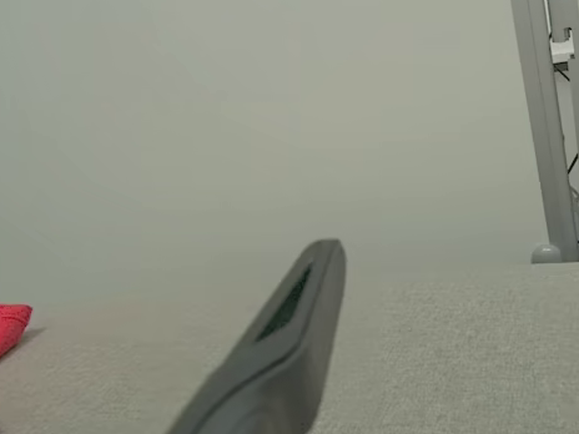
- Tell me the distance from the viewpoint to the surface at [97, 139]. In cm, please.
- 93.0 cm
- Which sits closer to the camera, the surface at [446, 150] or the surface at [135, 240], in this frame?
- The surface at [446, 150]
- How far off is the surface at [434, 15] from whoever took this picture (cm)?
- 67.3 cm
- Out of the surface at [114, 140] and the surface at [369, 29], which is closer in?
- The surface at [369, 29]
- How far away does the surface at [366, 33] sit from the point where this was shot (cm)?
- 71.6 cm
